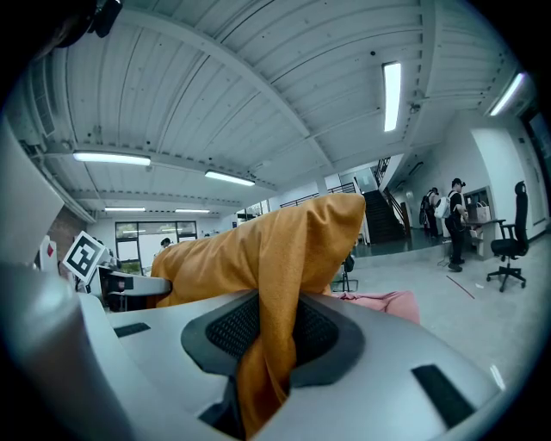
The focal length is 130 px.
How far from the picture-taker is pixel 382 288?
5.667 feet

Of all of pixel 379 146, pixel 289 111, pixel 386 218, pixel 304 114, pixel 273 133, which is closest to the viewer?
pixel 289 111

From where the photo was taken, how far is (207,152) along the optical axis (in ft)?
6.738

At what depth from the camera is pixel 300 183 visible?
3.773m

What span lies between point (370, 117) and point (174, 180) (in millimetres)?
4272

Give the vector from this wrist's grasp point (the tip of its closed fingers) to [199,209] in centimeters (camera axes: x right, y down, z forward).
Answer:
(-273.4, -57.4, 412.5)

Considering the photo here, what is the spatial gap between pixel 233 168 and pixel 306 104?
6.558ft

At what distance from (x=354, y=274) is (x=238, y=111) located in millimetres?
3729

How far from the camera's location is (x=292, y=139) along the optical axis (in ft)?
7.065

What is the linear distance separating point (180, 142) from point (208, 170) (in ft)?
2.260

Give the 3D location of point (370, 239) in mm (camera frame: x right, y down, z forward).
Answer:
(3656, 568, 4420)

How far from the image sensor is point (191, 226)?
4692mm

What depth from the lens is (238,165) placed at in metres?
2.731

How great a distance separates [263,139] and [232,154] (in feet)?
2.187

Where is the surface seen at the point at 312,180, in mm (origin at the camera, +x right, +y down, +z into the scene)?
(1048, -1264, 3574)

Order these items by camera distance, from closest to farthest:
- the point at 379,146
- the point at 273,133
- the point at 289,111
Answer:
the point at 289,111 < the point at 273,133 < the point at 379,146

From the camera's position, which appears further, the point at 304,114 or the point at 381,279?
the point at 381,279

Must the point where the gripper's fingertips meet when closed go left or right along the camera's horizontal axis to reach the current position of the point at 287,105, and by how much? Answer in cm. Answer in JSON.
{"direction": "right", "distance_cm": 13.7}

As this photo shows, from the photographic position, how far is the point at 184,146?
68.21 inches

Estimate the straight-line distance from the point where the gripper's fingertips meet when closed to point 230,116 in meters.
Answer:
2.147

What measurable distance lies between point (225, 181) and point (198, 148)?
142.0 cm

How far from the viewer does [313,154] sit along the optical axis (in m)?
2.740

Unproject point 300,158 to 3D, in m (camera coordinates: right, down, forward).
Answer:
(0.558, -1.554, 2.880)

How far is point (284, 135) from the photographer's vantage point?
6.694 feet

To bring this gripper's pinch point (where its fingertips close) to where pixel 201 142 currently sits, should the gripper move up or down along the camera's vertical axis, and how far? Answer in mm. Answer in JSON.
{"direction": "up", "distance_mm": 1403}

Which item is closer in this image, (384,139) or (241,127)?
(241,127)
